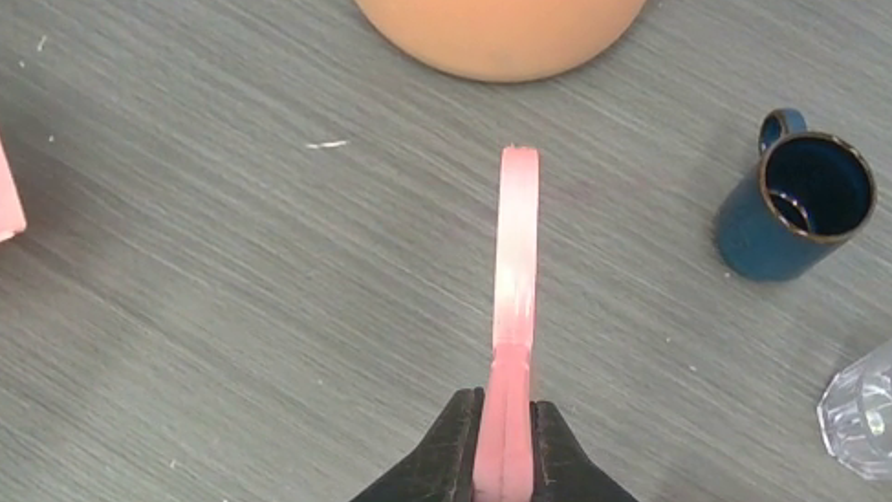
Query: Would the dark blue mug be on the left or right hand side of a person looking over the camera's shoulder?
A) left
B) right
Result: B)
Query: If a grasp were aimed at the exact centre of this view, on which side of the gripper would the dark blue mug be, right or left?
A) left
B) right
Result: B)
